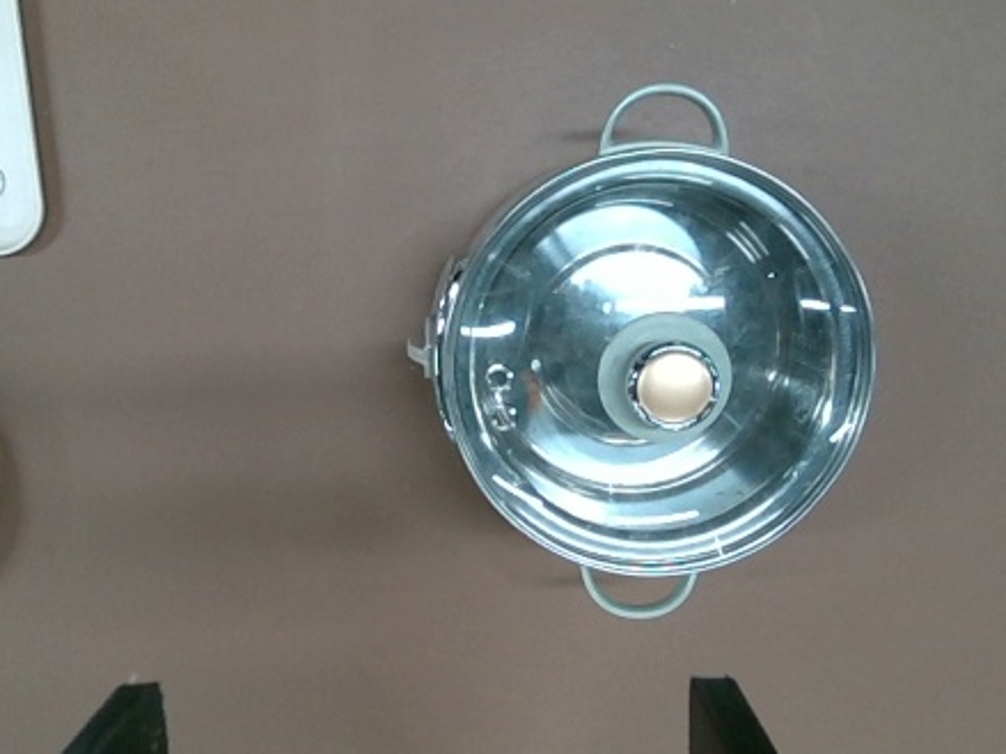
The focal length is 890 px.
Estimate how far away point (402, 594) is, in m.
0.651
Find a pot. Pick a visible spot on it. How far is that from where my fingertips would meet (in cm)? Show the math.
Where the fingertips would meet: pixel (428, 695), depth ≈ 16.4 cm
Pot: pixel (647, 347), depth ≈ 46.0 cm
Forward = object depth - fingertip depth = 46.0 - 16.4 = 29.6 cm
Right of the fingertips ≈ 9.4 cm
Down from the fingertips ≈ -7.3 cm
Straight-line distance = sqrt(forward^2 + right^2 + down^2) = sqrt(29.6^2 + 9.4^2 + (-7.3)^2) = 31.9 cm
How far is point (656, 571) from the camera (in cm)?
53.2
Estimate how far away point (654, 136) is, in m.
0.599
